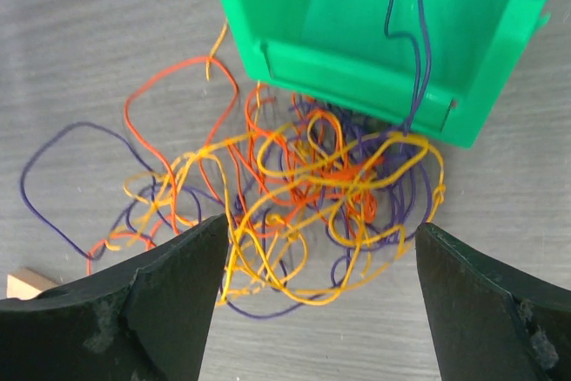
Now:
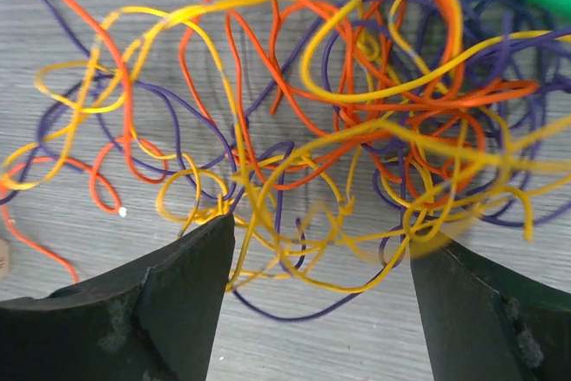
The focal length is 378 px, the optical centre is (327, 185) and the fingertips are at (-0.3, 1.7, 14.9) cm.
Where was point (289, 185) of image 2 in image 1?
[268, 233]
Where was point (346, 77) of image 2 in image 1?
[285, 164]
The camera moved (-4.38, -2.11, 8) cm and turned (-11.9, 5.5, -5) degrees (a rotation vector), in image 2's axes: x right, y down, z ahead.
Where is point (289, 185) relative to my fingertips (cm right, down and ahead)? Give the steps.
Same point in image 1: (268, 233)
Lens distortion: small
Corrected for the turn = (268, 233) rotated by (11.9, -5.5, 5) degrees = (230, 147)
Shift in x = 230 − 289 = -59 px
Pixels from centre = 230 − 327 = -97 px
Depth = (focal length × move right − pixels from centre × move ahead) ÷ shift = (378 × (-4.38) − (-97) × 8) ÷ (-59) = (-1655.64 − (-776)) ÷ (-59) = -879.64 ÷ (-59) = 14.9 cm
Right of the camera = (x − centre x) × depth ÷ focal length = (289 − 327) × 14.9 ÷ 378 = -1.5 cm
Down from the camera = (y − centre y) × depth ÷ focal length = (185 − 185) × 14.9 ÷ 378 = 0.0 cm
From the fingertips = (right, down, depth) − fingertips = (-1.5, 0.0, 14.9) − (-0.3, 1.7, 14.9) = (-1.2, -1.7, 0.0) cm
Is that point where the fingertips would close? maybe
